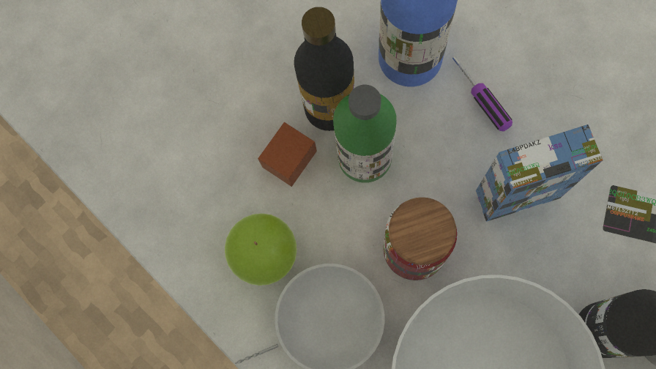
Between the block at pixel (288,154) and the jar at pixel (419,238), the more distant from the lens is the block.
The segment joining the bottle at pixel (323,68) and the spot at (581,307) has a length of 388 millimetres.
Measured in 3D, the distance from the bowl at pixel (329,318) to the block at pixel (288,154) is 187 millimetres.
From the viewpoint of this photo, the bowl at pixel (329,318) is 870 millimetres away.
